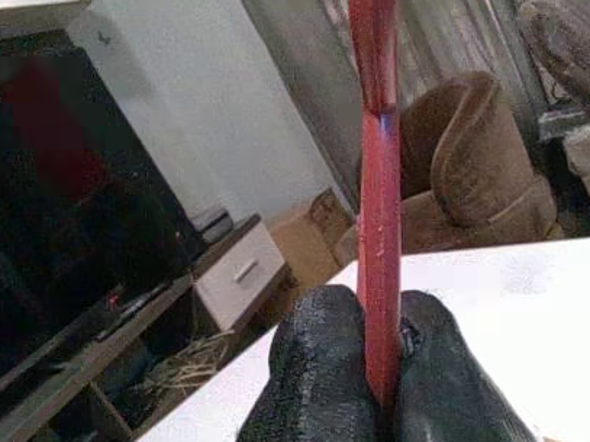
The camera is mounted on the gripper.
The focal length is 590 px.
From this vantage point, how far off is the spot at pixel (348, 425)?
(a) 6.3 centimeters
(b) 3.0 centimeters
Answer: (a)
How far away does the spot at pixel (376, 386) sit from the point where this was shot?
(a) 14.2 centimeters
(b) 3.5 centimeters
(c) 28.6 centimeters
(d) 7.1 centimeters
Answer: (d)
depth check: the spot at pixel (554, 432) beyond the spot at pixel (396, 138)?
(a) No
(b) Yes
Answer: (b)
